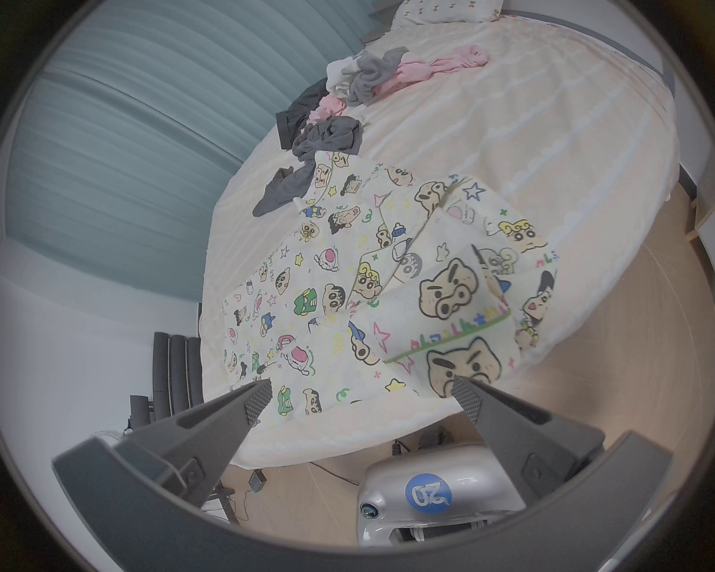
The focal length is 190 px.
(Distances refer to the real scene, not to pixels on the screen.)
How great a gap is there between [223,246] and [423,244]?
0.77 m

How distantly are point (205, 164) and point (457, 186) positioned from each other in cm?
168.0

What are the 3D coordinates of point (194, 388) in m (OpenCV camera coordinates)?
(-1.494, 0.941, 1.310)

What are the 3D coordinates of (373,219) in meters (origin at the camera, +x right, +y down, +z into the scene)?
(0.024, -0.094, 0.266)

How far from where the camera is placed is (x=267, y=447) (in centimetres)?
27.8

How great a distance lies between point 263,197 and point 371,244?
438 millimetres

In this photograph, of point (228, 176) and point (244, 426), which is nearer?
point (244, 426)

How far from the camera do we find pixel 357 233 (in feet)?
0.90

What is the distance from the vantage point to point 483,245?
0.16m

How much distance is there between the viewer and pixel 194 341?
5.196ft

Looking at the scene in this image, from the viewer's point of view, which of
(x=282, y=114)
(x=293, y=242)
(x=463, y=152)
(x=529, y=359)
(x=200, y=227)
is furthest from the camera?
(x=200, y=227)

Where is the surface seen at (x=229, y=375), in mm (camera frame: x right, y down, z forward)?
(-313, 219, 393)

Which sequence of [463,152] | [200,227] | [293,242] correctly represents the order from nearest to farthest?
[463,152] → [293,242] → [200,227]

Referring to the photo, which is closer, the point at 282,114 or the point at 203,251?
the point at 282,114

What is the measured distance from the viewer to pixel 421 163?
0.816 ft

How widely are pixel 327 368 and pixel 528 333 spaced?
21.3cm

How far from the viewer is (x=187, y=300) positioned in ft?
5.96

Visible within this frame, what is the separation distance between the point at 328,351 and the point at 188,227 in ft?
6.19

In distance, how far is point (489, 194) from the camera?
0.17m

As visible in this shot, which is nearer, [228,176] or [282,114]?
[282,114]

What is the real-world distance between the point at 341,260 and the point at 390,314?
0.13 m

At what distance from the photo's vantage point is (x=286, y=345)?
29.0 centimetres

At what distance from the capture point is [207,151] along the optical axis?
0.97 meters
